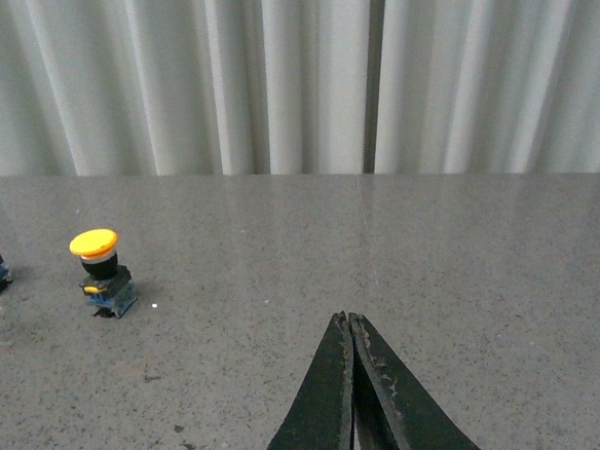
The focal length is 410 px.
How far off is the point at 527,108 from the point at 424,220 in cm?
28.6

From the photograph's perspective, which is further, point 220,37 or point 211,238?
point 220,37

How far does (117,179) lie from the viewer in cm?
66.4

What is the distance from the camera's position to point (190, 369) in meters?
0.319

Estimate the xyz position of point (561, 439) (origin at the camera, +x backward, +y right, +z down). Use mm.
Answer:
(-263, 172, 141)

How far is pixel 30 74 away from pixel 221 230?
1.476 feet

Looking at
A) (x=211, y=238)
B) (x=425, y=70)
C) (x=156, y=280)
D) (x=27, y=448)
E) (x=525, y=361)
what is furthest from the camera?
(x=425, y=70)

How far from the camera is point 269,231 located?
0.509m

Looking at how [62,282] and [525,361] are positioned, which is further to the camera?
[62,282]

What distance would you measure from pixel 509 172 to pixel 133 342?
2.125 feet

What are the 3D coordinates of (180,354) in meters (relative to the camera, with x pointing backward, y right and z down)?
(-0.333, -0.098, 0.107)

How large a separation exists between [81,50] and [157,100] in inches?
5.19

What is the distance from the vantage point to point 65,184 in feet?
2.132

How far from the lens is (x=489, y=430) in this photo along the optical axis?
0.884 feet

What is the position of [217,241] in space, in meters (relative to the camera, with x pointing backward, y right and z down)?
(-0.491, -0.099, 0.021)

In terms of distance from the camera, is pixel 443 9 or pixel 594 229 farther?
pixel 443 9

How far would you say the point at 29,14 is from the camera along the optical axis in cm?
59.1

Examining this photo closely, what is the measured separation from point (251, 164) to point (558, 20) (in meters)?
0.506

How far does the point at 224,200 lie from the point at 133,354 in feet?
0.962

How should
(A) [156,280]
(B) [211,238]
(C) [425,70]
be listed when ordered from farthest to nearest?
1. (C) [425,70]
2. (B) [211,238]
3. (A) [156,280]

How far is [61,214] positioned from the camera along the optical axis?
0.559 meters

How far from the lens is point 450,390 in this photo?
29.8cm

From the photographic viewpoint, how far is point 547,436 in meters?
0.265
